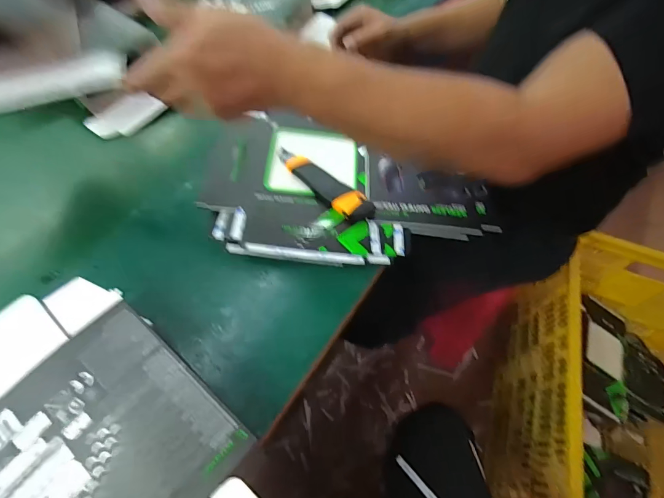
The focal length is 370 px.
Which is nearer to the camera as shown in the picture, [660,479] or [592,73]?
[592,73]

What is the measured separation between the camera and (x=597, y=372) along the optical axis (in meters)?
1.023

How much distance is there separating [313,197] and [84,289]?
0.281m

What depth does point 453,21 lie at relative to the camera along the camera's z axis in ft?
2.158

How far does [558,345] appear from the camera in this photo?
2.826ft

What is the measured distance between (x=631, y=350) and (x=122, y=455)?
1.353m

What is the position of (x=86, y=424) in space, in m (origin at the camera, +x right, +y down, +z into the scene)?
(-0.193, 0.139, 0.291)

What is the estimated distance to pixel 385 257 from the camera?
0.461 m

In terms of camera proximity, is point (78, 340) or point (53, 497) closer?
point (53, 497)

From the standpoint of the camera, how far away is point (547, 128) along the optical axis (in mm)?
356

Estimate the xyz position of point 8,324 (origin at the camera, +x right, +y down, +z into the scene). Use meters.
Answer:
(-0.290, 0.068, 0.331)

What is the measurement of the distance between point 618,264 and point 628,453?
1.929 feet

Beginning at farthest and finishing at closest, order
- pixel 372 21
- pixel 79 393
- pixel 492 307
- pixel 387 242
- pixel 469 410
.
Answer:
1. pixel 469 410
2. pixel 492 307
3. pixel 372 21
4. pixel 387 242
5. pixel 79 393

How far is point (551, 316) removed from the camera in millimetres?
943

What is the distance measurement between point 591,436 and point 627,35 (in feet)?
3.402

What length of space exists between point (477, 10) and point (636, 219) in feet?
4.883

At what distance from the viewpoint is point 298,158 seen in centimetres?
52.8

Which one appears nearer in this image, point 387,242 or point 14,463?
point 14,463

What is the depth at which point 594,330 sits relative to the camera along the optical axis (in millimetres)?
1058

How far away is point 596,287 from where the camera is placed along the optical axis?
106.8 centimetres

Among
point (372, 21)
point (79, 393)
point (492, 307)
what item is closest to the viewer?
point (79, 393)

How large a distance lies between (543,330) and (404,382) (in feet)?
1.387

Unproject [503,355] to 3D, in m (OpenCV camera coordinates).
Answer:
(0.522, 0.323, 1.125)
